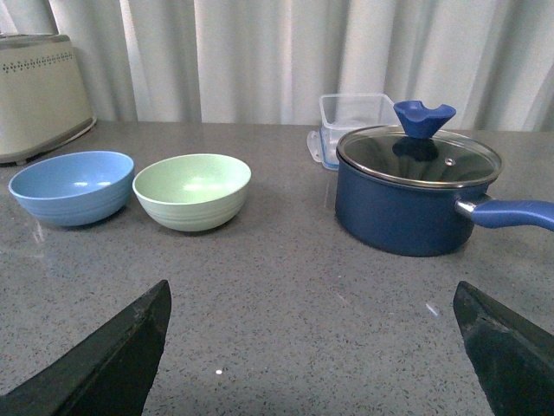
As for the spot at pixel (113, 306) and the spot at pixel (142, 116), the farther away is the spot at pixel (142, 116).
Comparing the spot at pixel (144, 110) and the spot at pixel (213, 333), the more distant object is the spot at pixel (144, 110).
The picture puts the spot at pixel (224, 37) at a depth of 69.0 centimetres.
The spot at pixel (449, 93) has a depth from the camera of 71.0 centimetres.
